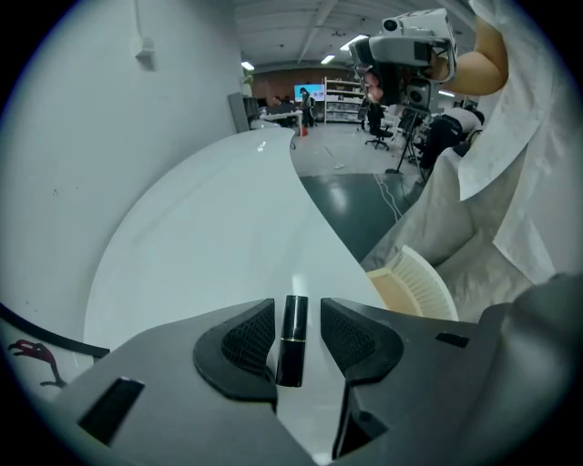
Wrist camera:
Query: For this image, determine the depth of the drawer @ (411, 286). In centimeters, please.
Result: 22.7
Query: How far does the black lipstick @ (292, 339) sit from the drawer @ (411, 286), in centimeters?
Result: 28.2
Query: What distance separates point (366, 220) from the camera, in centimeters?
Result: 117.6
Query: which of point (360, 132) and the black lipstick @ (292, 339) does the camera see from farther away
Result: point (360, 132)
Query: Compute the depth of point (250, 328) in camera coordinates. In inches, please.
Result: 2.6
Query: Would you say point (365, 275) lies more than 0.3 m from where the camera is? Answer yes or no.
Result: no
